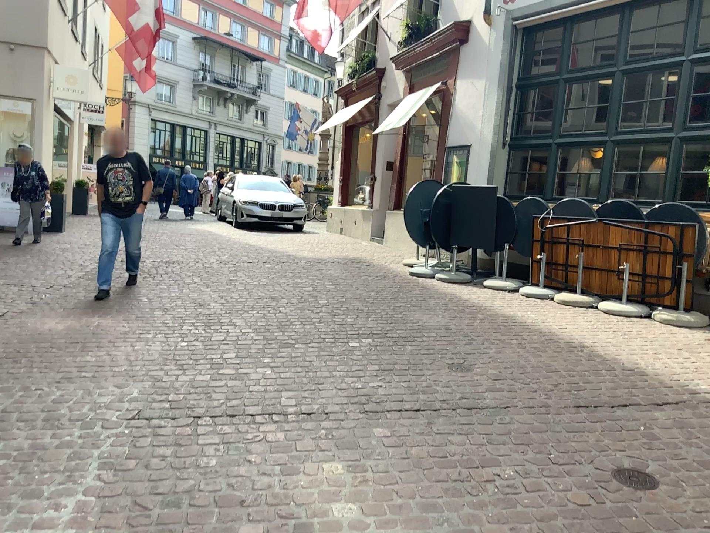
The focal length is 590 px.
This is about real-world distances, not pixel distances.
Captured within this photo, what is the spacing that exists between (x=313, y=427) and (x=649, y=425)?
68.7 inches

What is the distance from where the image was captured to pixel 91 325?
15.0ft

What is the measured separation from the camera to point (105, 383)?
341 cm

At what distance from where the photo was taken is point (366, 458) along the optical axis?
8.69 feet

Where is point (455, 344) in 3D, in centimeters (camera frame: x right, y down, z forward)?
(79, 58, 445)

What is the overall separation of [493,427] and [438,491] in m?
0.71

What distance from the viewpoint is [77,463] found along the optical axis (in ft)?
8.27

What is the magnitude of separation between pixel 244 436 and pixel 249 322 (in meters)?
2.09

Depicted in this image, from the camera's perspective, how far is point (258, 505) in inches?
89.1

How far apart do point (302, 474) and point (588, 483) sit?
3.93ft

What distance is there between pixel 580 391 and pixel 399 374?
42.6 inches

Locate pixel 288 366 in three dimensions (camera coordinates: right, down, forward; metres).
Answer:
(-0.40, 0.65, 3.83)

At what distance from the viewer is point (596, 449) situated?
2.77 m

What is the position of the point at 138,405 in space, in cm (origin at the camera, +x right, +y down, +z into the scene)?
(-111, 73, 312)

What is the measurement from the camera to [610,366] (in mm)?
4004

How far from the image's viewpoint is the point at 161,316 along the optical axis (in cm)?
489

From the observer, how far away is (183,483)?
2398 mm
